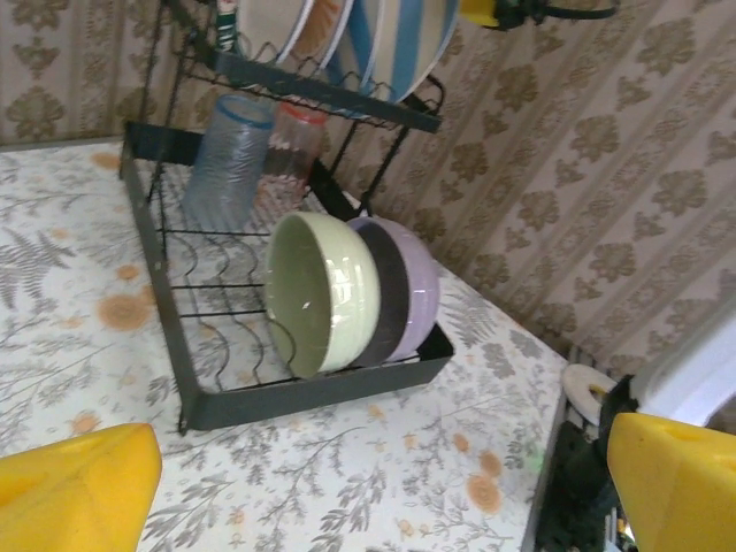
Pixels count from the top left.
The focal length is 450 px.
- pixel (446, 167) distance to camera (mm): 786
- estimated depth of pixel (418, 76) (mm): 454
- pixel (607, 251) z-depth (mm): 706
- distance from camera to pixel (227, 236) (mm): 551
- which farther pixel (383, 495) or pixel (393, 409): pixel (393, 409)
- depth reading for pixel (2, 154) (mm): 509
